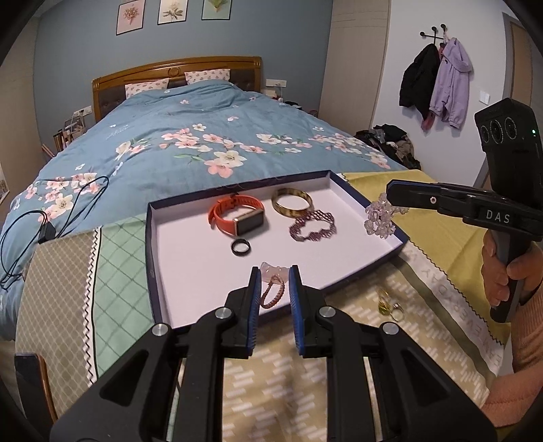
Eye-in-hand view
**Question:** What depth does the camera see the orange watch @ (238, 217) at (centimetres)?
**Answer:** 24.4

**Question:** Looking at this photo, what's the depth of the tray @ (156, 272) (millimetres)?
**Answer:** 190

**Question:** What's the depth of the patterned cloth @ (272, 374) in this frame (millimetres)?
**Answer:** 138

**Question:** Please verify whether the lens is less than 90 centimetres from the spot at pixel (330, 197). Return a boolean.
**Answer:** true

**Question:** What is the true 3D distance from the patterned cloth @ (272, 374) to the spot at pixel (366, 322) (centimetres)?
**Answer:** 10.7

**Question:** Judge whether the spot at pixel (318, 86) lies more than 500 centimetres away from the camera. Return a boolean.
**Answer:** false

